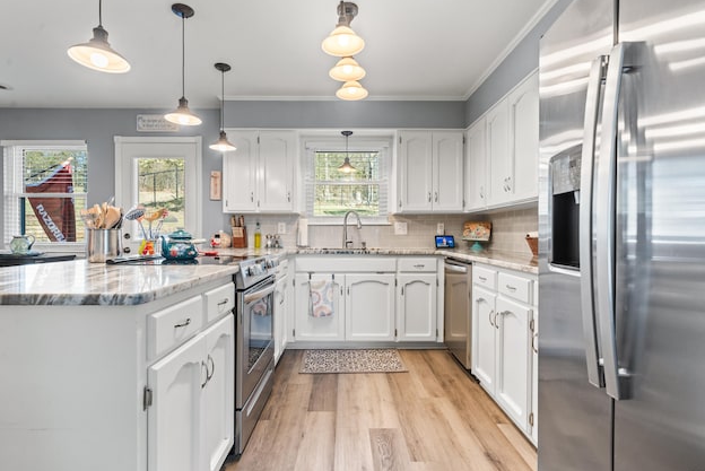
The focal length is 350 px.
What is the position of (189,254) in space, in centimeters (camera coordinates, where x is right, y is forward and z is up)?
(-86, 186, -10)

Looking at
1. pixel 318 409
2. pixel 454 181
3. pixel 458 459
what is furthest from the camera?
pixel 454 181

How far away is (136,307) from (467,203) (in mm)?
3148

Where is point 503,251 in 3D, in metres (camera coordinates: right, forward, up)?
(1.38, 3.22, -0.15)

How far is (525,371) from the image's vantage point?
1808 millimetres

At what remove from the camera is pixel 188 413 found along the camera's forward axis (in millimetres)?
1176

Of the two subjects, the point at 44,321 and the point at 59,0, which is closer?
the point at 44,321

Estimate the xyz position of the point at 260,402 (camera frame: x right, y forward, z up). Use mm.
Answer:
(-539, 2051, -977)

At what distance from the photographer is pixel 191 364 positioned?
1.20m

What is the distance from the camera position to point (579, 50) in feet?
3.23

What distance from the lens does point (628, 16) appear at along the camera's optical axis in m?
0.79

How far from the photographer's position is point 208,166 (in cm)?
402

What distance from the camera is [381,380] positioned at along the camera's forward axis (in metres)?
2.61

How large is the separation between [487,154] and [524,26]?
3.12ft

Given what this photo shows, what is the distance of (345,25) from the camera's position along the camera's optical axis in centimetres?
182

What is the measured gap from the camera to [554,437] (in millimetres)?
1086

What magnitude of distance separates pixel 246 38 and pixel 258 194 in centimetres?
145

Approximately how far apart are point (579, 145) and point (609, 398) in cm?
66

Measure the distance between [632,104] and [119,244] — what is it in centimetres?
219

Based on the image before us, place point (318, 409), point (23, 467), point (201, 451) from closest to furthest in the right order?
1. point (23, 467)
2. point (201, 451)
3. point (318, 409)

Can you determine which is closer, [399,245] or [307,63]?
[307,63]

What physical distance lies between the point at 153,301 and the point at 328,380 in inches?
75.0

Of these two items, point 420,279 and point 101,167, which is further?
point 101,167
